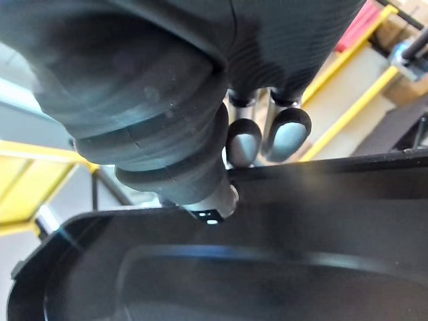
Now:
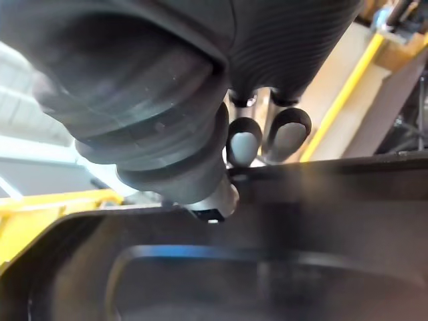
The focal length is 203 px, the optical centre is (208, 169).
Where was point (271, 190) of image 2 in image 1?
moved
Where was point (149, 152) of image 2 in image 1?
on the gripper
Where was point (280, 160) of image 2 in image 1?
on the gripper
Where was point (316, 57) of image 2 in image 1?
on the gripper
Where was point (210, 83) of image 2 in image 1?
on the gripper
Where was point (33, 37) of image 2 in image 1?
on the gripper
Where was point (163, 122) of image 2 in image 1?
on the gripper
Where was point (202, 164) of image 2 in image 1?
on the gripper
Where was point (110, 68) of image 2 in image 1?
on the gripper
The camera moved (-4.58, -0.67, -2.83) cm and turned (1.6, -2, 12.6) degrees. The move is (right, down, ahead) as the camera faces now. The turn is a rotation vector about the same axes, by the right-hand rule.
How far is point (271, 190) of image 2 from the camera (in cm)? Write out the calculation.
In image 1: it moved, so can't triangulate
Depth by eye ≈ 12.7 cm
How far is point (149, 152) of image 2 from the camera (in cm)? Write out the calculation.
In image 1: it moves with the camera, so can't triangulate
Depth by eye ≈ 5.8 cm
